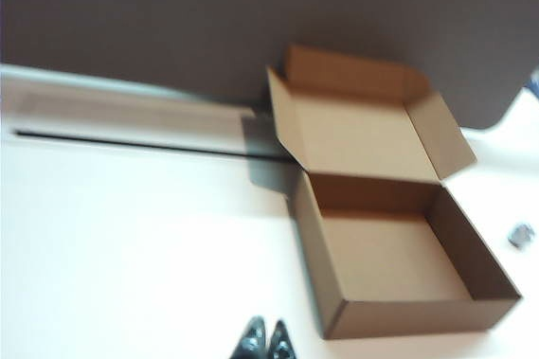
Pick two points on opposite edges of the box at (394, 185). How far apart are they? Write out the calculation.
True span ≈ 23.2 cm
Edge pixels: (293, 210), (455, 171)
Apparent span = √((455 - 293)² + (210 - 171)²) = 167 px
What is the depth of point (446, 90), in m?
0.774
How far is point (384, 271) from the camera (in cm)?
51.0
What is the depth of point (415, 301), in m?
0.404
